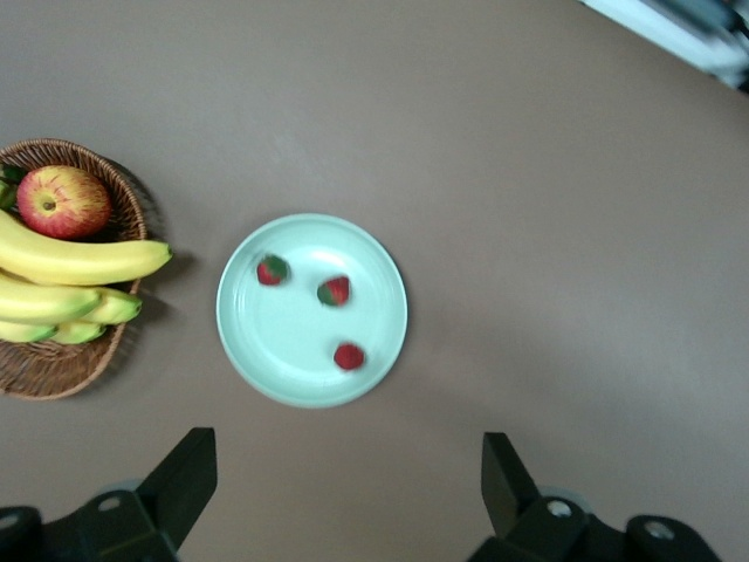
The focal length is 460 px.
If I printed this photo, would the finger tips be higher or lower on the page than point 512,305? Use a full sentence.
In the photo, the finger tips appear lower than point 512,305.

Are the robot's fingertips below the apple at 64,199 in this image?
Yes.

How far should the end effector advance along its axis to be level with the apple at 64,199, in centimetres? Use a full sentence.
Looking down the gripper's axis, the fingertips are behind the apple at 64,199 by 26.6 cm.

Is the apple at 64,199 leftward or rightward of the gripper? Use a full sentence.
To reach the apple at 64,199, the hand has to go left.

